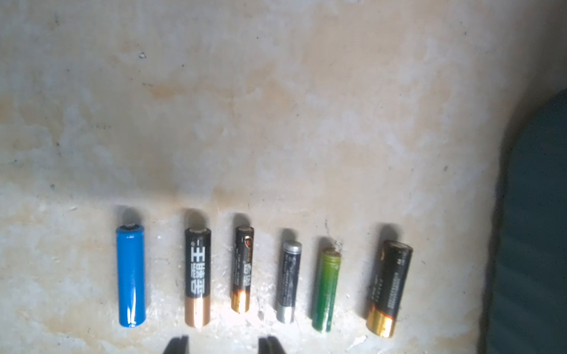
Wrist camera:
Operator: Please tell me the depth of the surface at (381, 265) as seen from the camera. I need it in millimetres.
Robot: 165 millimeters
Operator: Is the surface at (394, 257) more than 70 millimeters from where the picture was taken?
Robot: Yes
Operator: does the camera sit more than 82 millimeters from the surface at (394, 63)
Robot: Yes
